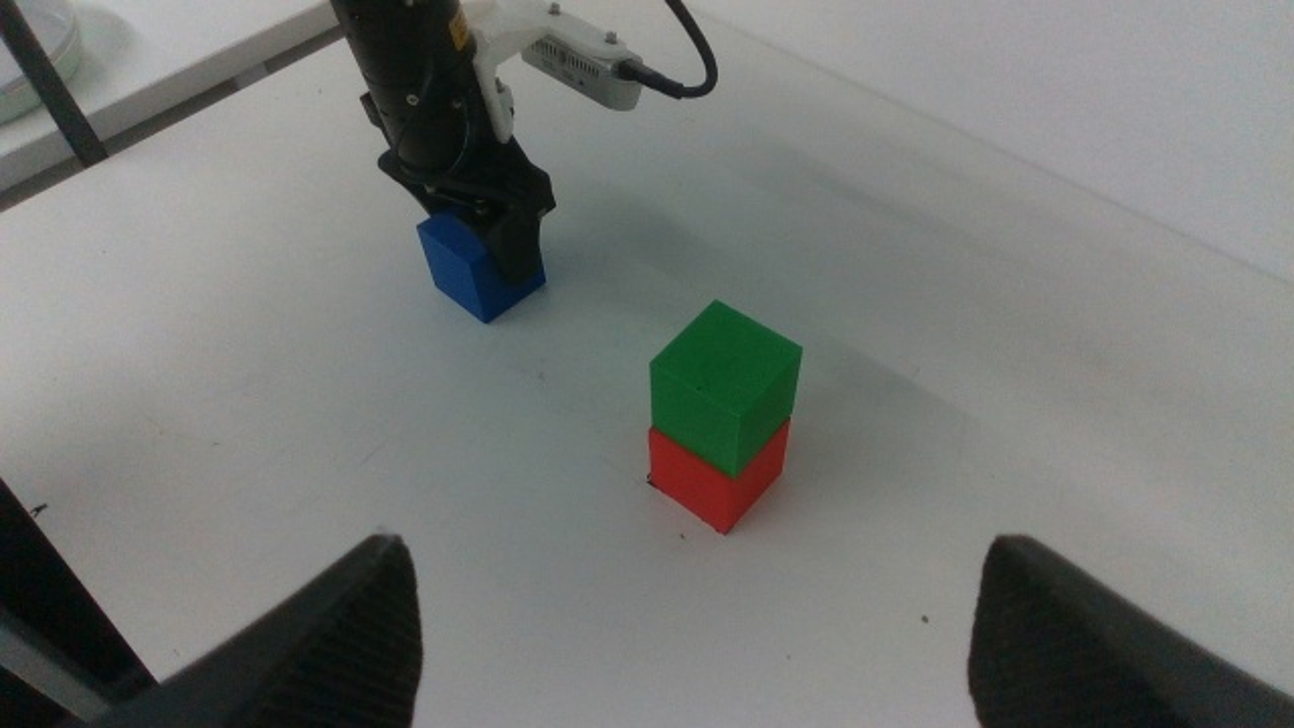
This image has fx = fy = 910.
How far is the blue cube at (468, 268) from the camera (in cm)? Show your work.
Physical span: about 6.8 cm
Edges: (420, 242), (522, 297)
Span in the image = sqrt((522 - 420)^2 + (297 - 242)^2) = 116 px
Distance = focal length * physical span / span in the image = 910 * 6.8 / 116 = 53.3 cm
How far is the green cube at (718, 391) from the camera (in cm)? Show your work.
Physical span: about 6.8 cm
Edges: (684, 445), (761, 324)
Span in the image = sqrt((761 - 684)^2 + (445 - 324)^2) = 143 px
Distance = focal length * physical span / span in the image = 910 * 6.8 / 143 = 43.3 cm
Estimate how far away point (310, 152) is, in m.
0.671
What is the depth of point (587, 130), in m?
0.672
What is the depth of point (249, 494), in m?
0.492
